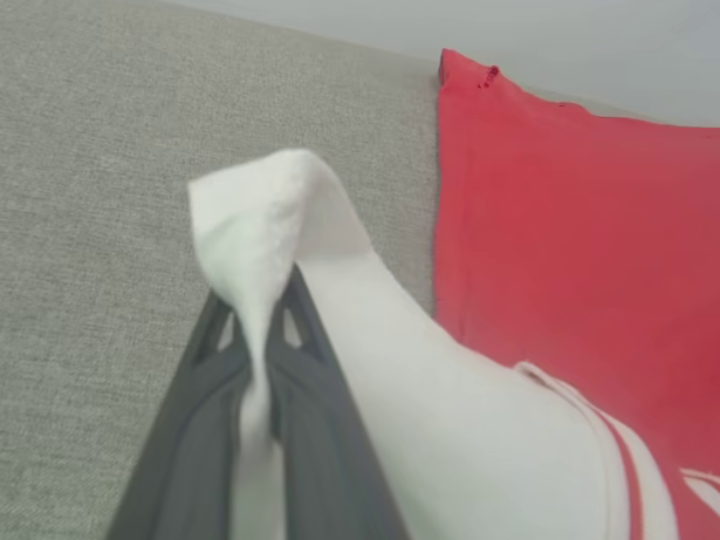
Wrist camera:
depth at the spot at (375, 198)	25.3 cm
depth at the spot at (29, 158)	20.6 cm
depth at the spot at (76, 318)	16.9 cm
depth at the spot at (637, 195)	31.6 cm
